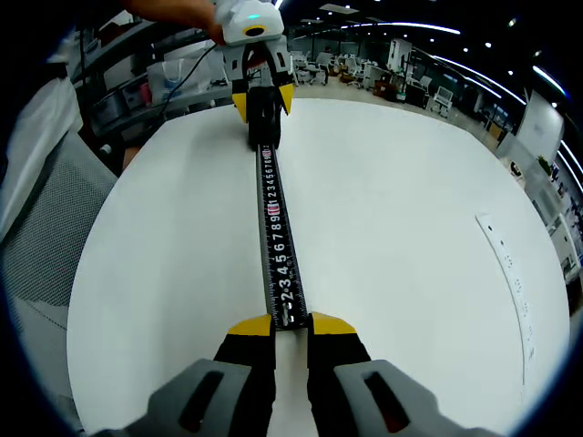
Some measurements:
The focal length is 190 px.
Who's farther from the camera here, the case at [262, 116] or the blade at [274, 237]? -> The case.
Which has more distance from the camera: the point at [184, 313] or the point at [363, 355]? -> The point at [184, 313].
Between the point at [361, 172] and the point at [375, 138], what's closest to the camera? -> The point at [361, 172].
What is the depth value of the point at [387, 167]? (in millimeters) No need to be exact. -> 249 millimeters.
